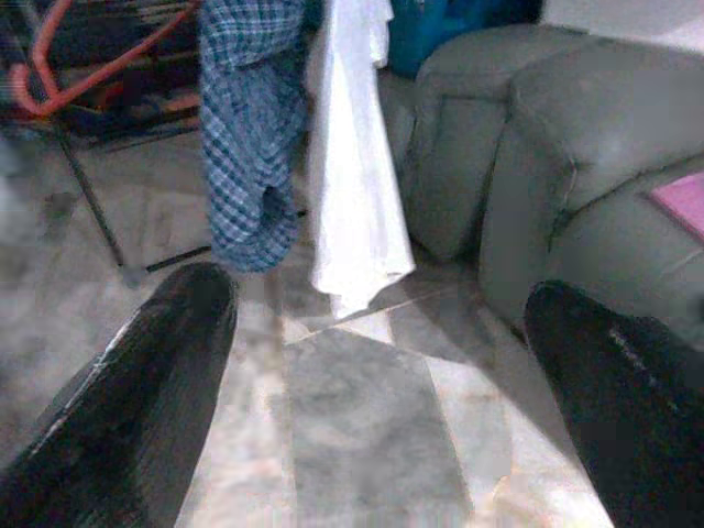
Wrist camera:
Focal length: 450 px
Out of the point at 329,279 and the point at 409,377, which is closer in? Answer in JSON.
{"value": "point at 329,279"}
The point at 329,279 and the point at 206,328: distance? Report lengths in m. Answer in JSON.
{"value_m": 0.660}
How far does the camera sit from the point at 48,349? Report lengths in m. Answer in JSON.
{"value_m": 0.960}
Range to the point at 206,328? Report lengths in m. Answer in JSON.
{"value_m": 0.079}
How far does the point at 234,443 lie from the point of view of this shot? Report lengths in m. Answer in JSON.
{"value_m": 0.833}
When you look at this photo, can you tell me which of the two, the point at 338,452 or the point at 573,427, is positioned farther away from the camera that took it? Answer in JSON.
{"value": "point at 338,452"}
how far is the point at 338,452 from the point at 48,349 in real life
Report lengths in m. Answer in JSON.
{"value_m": 0.665}
